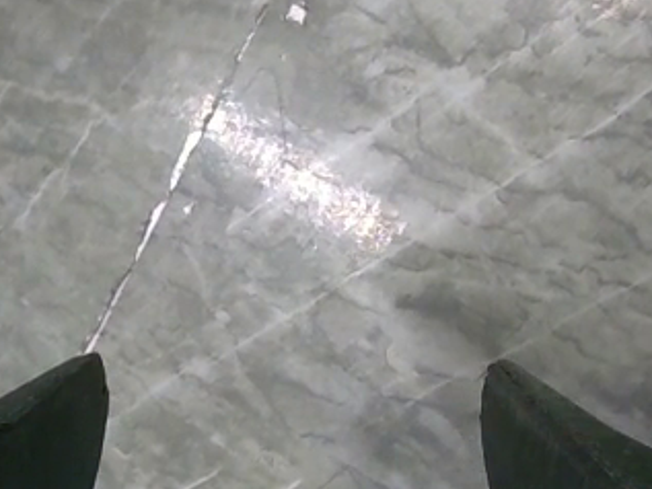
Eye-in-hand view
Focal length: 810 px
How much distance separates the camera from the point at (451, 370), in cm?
about 20.1 cm
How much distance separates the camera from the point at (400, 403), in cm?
about 20.8 cm
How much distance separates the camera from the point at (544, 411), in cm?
about 11.3 cm
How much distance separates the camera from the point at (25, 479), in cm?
about 10.9 cm
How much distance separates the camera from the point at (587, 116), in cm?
about 18.0 cm
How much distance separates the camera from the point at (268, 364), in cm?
about 22.3 cm
